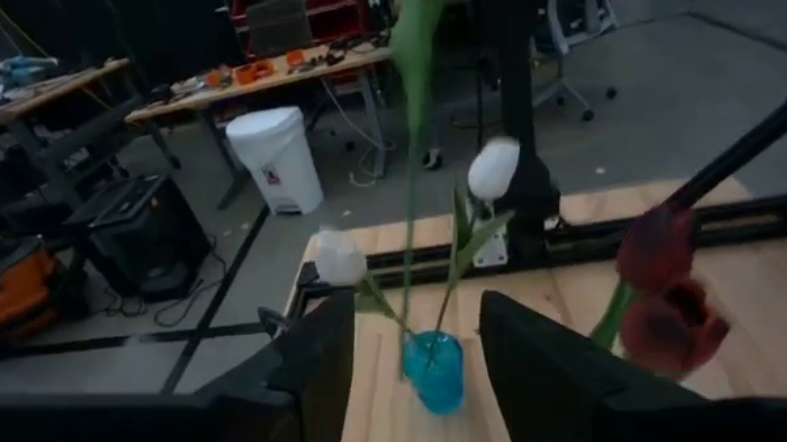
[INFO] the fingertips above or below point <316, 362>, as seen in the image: above
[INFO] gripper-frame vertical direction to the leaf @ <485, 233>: down
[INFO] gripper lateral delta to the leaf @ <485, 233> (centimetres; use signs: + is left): -7.4
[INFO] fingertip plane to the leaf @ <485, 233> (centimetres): 24.7
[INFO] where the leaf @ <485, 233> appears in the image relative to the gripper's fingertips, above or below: above
